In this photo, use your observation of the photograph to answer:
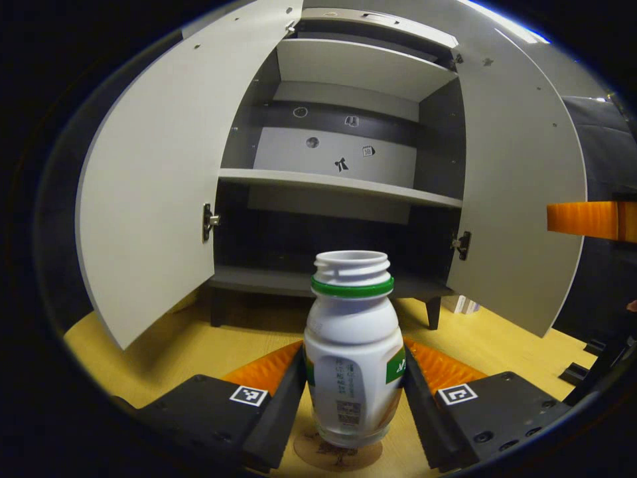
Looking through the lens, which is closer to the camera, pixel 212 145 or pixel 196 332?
pixel 212 145

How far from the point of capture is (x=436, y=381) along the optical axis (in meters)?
0.068

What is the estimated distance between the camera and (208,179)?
0.288m

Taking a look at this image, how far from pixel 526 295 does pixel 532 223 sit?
119 mm

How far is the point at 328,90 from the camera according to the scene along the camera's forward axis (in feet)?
1.790

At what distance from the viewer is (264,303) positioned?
19.84 inches

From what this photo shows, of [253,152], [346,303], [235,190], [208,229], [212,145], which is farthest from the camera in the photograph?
[253,152]

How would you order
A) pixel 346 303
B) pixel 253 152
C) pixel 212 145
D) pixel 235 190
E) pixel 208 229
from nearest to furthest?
pixel 346 303, pixel 212 145, pixel 208 229, pixel 235 190, pixel 253 152

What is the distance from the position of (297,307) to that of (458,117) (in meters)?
0.676

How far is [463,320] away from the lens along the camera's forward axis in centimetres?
42.9

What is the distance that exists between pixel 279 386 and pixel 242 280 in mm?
305

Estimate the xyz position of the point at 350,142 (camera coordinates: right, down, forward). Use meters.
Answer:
(0.086, -0.336, 0.583)

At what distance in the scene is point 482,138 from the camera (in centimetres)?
27.8

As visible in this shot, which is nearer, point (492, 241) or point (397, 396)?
point (397, 396)

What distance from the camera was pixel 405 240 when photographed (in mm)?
607

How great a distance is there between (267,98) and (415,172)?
1.767 feet

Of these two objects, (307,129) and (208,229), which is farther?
(307,129)

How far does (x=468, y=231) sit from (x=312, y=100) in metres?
0.627

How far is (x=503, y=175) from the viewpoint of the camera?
238 millimetres

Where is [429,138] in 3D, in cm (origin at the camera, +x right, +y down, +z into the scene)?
(31.7, -34.8, 50.4)

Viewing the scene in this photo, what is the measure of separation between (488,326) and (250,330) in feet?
1.924

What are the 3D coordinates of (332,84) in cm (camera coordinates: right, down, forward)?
(1.9, -59.4, 54.1)

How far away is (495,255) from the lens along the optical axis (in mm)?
254
